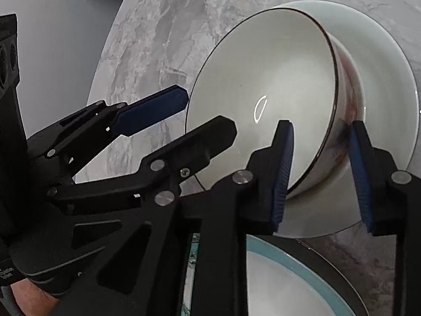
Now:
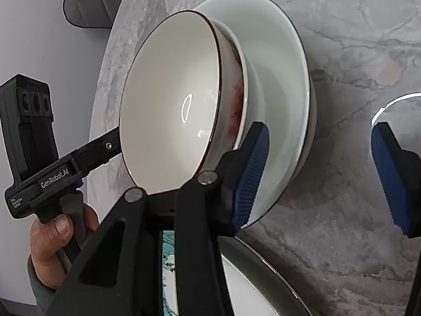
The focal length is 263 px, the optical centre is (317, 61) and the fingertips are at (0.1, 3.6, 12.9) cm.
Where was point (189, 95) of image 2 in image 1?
[264, 96]
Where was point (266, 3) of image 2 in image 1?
[362, 17]
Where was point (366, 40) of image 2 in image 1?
out of view
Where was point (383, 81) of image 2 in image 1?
out of view
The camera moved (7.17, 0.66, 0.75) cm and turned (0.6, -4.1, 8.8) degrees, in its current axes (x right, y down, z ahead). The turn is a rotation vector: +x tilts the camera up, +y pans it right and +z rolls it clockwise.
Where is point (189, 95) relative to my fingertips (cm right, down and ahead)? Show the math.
In image 1: (264, 96)
Lens distortion: too large to triangulate
Estimated depth ≈ 16.7 cm
Right of the camera ≈ -9.0 cm
Down from the camera ≈ 2.4 cm
From the fingertips = (right, down, depth) - fingertips = (-9.0, 2.4, 16.7) - (0.1, 3.6, 12.9) = (-9.1, -1.2, 3.8) cm
Is that point where the fingertips would close? no
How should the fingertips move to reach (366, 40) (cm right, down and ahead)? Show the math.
In image 1: out of view, so can't triangulate
Estimated depth ≈ 18.3 cm
Right of the camera = (x - centre x) · depth / focal length = (366 - 317) · 18.3 / 263 = 3.4 cm
Down from the camera = (y - centre y) · depth / focal length = (40 - 61) · 18.3 / 263 = -1.5 cm
From the fingertips = (right, down, depth) - fingertips = (3.4, -1.5, 18.3) - (0.1, 3.6, 12.9) = (3.3, -5.1, 5.4) cm
Is that point where the fingertips would close? no
